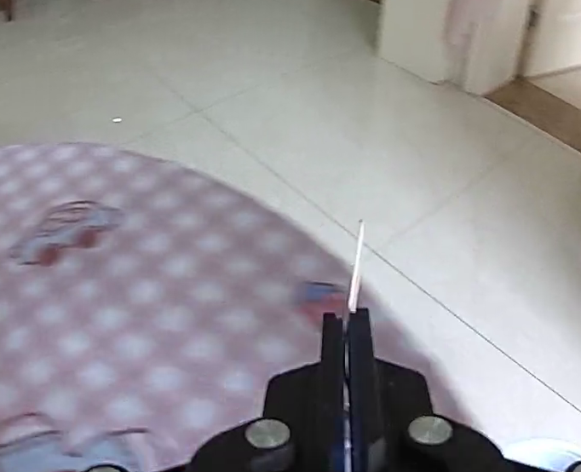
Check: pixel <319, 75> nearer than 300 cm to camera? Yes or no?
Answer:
yes
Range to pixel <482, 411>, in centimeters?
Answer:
96.5 cm
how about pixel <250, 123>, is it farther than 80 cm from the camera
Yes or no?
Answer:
yes
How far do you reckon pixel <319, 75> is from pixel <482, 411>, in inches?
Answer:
53.0 in
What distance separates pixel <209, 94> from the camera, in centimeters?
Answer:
177.3 cm
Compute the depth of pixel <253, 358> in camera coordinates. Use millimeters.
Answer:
236 mm
